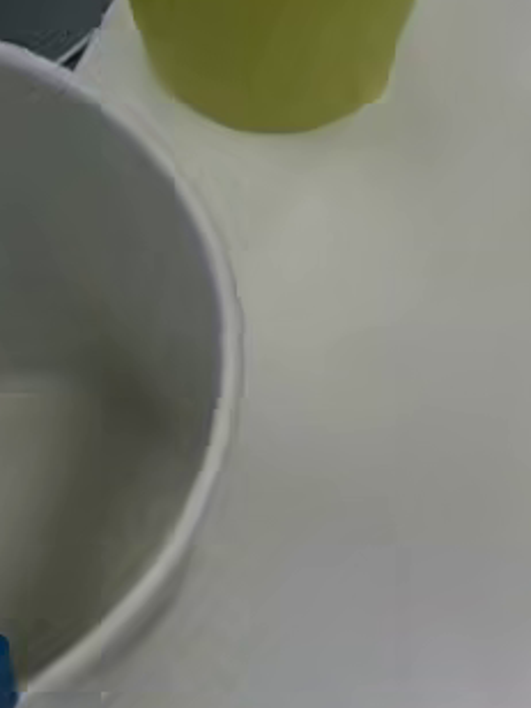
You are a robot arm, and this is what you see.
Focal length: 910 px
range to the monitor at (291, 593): monitor not visible
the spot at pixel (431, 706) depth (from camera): 43.2 cm
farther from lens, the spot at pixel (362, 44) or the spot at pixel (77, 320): the spot at pixel (362, 44)
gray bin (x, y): (24, 375)
